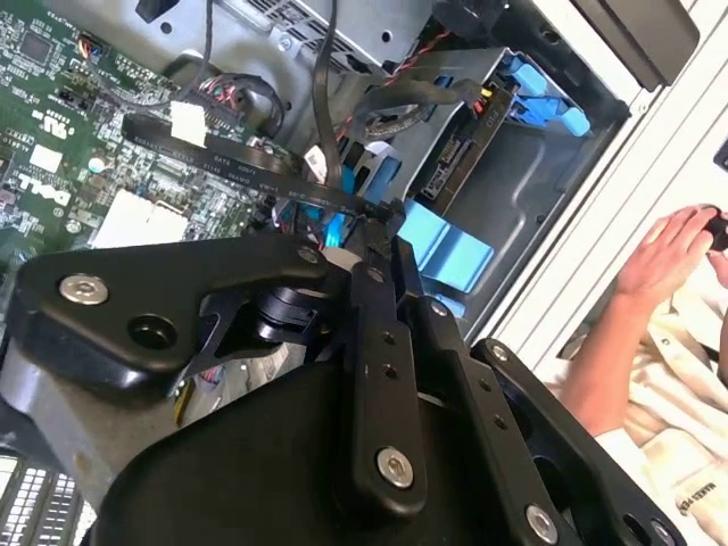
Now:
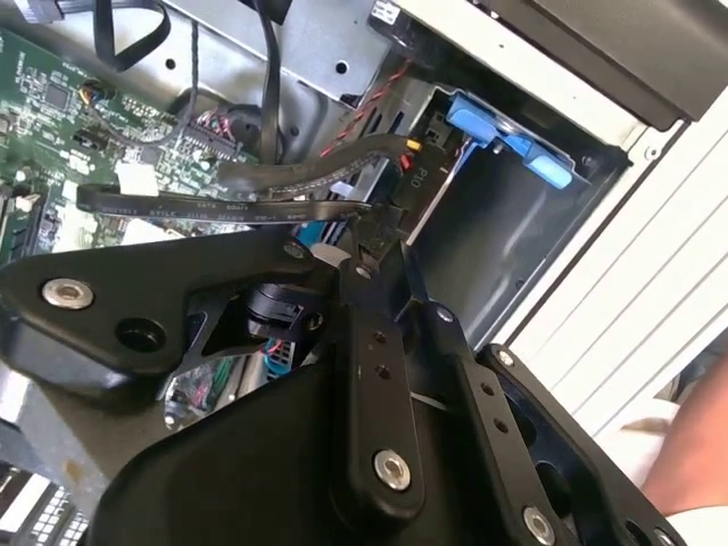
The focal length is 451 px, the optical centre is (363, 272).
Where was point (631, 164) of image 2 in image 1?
[631, 116]
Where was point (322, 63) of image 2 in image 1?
[371, 30]
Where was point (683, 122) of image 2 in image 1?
[661, 86]
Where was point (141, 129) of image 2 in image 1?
[134, 92]
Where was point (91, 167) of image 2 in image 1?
[70, 131]
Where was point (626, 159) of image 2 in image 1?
[627, 112]
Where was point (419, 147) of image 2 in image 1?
[490, 95]
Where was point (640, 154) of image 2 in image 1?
[637, 108]
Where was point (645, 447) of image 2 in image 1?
hidden
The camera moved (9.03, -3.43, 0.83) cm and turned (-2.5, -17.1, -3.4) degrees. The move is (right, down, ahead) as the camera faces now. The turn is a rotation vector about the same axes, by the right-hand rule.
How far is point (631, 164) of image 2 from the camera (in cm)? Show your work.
Same point in image 1: (631, 116)
Lens distortion: small
Without the rotation = (631, 116) rotated by (2.5, 17.1, 3.4) degrees = (883, 71)
Parallax in x = 883 - 631 = 252 px
Pixels from centre = 883 - 363 = 520 px
Depth = (focal length × move right - pixels from centre × move ahead) / parallax = (451 × 9.03 - 520 × 0.83) / 252 = (4072.53 - 431.6) / 252 = 3640.93 / 252 = 14.4 cm
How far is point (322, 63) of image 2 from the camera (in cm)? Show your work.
Same point in image 1: (371, 30)
Lens distortion: small
Without the rotation = (371, 30) rotated by (2.5, 17.1, 3.4) degrees = (529, -6)
Parallax in x = 529 - 322 = 207 px
Pixels from centre = 529 - 363 = 166 px
Depth = (focal length × move right - pixels from centre × move ahead) / parallax = (451 × 9.03 - 166 × 0.83) / 207 = (4072.53 - 137.78) / 207 = 3934.75 / 207 = 19.0 cm
